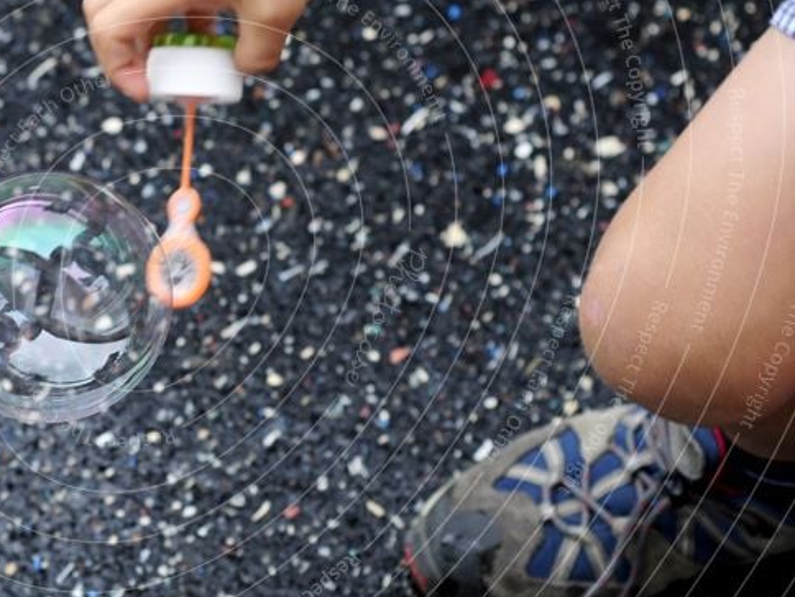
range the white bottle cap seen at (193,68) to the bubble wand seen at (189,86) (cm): 0.7
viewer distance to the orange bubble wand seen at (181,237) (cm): 93.5
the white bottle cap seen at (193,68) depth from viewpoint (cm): 81.0
